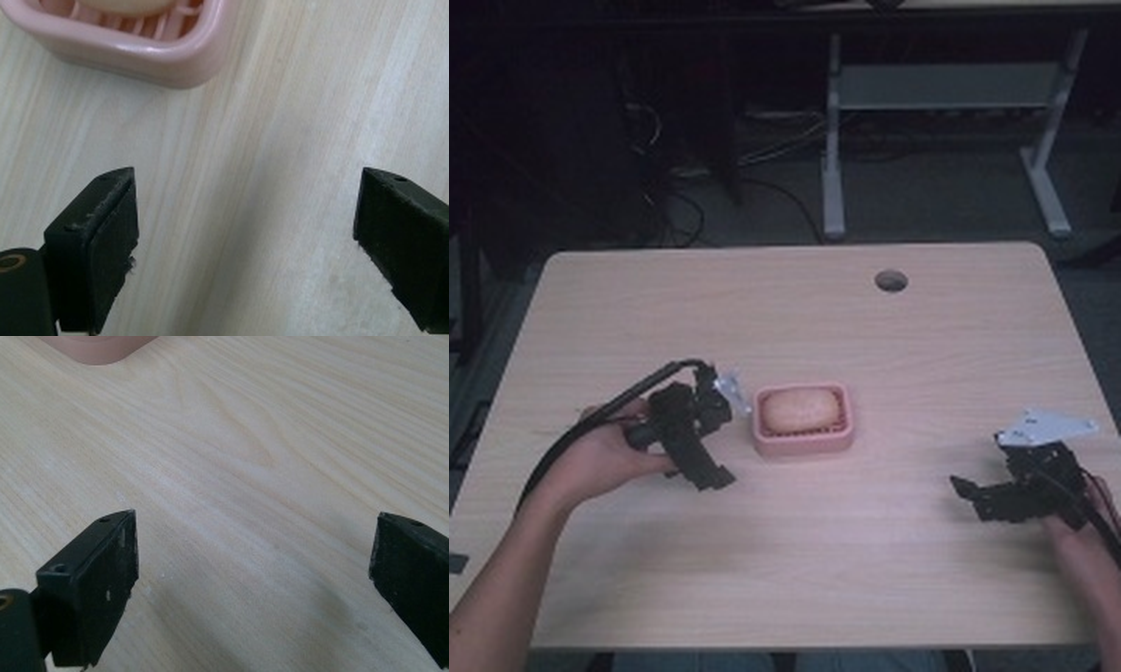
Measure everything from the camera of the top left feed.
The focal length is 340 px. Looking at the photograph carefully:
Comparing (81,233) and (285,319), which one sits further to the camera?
(285,319)

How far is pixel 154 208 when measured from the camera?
150mm

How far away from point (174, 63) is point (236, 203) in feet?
0.213

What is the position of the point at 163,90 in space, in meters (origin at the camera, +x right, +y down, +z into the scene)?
(-0.027, -0.035, 0.150)

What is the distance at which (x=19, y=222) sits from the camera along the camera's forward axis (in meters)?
0.151

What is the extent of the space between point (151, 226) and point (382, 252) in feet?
0.317

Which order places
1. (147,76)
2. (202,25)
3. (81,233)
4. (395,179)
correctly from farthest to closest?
(147,76)
(202,25)
(395,179)
(81,233)

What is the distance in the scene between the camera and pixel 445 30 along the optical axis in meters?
0.149

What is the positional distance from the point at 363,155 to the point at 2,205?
16.3cm

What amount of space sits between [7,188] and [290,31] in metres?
0.145

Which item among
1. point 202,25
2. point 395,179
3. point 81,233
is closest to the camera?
point 81,233

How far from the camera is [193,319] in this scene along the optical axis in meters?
0.150

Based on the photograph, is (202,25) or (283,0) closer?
(202,25)

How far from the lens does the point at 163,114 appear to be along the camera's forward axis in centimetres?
15.0

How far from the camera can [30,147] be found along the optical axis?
0.151 metres

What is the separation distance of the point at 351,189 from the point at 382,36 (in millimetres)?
68

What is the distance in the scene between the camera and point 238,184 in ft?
0.491

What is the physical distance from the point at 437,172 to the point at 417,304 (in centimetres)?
9.4

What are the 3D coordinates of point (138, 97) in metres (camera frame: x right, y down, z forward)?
(-0.038, -0.031, 0.150)

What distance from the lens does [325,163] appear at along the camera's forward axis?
0.149 meters

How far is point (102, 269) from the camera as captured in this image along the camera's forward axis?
0.071m

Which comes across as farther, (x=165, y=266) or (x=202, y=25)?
(x=165, y=266)

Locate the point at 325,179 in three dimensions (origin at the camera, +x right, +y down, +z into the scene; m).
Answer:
(0.044, 0.005, 0.149)
